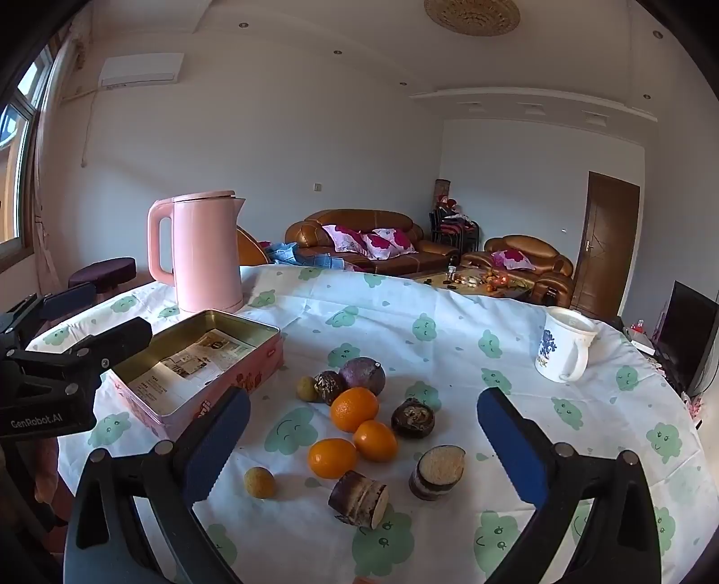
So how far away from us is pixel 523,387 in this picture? 0.33 meters
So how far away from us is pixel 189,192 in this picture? 1.95 meters
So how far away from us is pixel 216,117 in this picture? 1.81 meters
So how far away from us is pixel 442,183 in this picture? 4.35 meters
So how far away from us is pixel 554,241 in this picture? 3.30 meters
